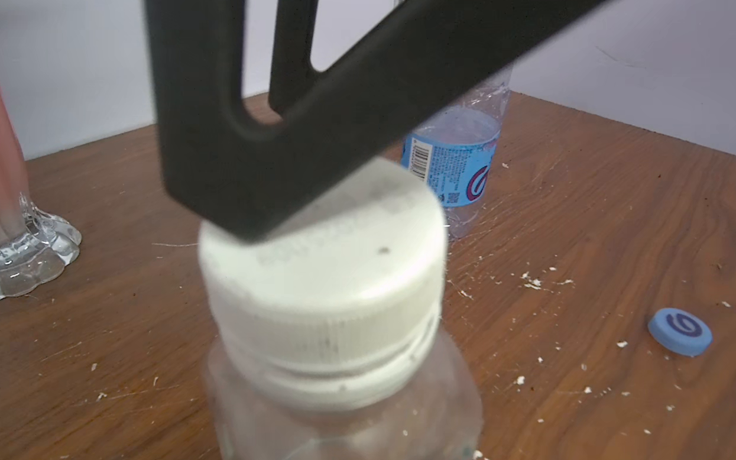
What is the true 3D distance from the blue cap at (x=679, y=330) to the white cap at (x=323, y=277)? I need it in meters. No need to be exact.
Straight line: 0.31 m.
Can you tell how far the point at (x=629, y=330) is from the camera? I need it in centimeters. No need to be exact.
Its depth is about 28 cm.
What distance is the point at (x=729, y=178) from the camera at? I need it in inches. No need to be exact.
Roughly 19 in.
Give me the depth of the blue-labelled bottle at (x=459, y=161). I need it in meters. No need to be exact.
About 0.31 m from the camera.
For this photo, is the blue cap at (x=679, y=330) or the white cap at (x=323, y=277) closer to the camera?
Should be the white cap.
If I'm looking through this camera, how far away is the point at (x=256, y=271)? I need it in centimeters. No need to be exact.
Approximately 6 cm.
